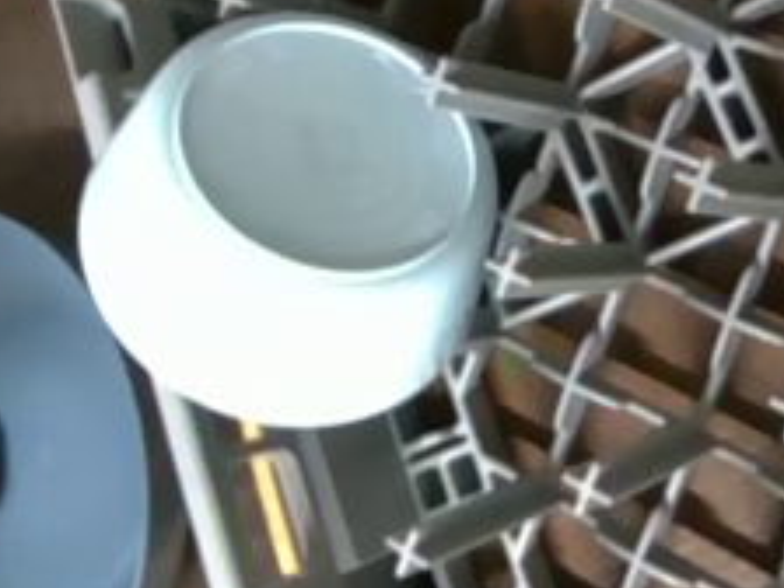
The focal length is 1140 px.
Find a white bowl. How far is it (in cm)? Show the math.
Position in the image: (288, 194)
Edges: (184, 394), (411, 54)
Size in pixels = sqrt((411 - 184)^2 + (394 - 54)^2) = 409 px
Real size: about 11.1 cm
Distance from the camera = focal length * real size / size in pixels = 1140 * 11.1 / 409 = 30.9 cm
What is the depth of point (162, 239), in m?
0.28
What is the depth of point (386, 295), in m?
0.28
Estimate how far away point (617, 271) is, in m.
0.33
